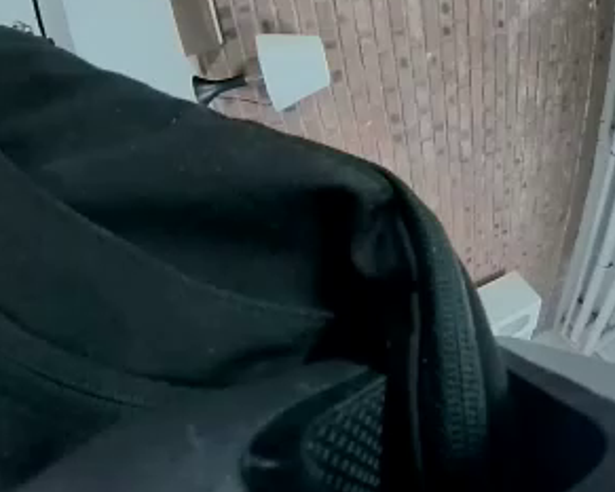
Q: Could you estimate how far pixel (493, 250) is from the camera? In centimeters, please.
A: 159.8
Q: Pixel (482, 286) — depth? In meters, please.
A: 1.689
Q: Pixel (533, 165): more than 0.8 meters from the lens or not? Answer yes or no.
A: yes
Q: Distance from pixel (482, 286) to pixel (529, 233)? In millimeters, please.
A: 430
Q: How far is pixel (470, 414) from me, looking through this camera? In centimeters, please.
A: 7.5
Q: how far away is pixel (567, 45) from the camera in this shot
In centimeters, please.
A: 87.6
